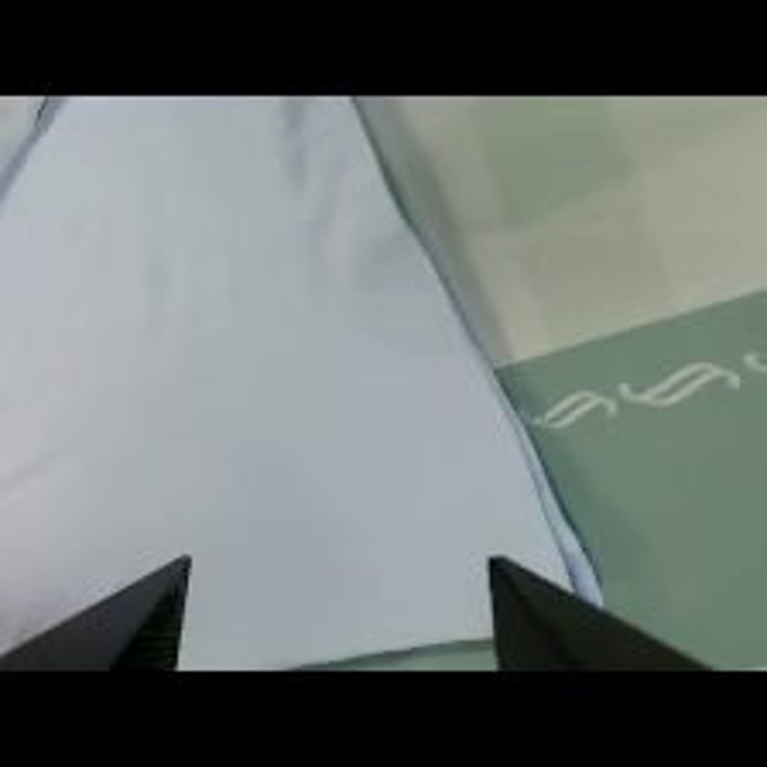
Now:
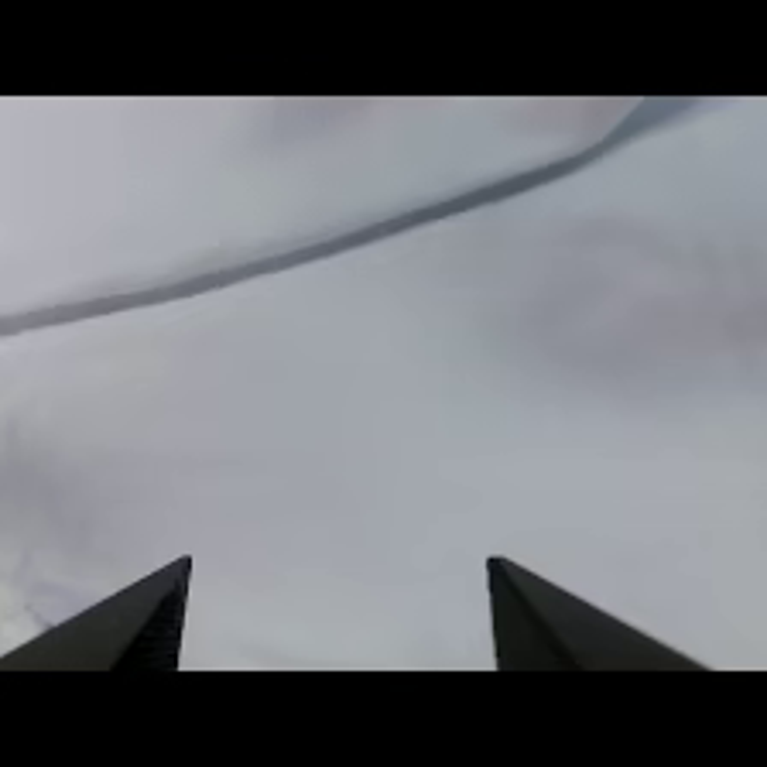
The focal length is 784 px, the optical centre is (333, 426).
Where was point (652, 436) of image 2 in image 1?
hidden
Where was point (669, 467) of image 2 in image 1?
hidden
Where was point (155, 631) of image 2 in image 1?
on the gripper
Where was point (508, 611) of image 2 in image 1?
on the gripper
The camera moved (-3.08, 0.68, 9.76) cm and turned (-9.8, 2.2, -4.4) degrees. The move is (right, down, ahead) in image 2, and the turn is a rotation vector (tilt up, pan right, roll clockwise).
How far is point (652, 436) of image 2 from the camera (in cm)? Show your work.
Match in image 1: hidden, so can't triangulate
Depth by eye ≈ 19.4 cm
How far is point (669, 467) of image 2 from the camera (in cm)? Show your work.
Match in image 1: hidden, so can't triangulate
Depth by eye ≈ 19.4 cm
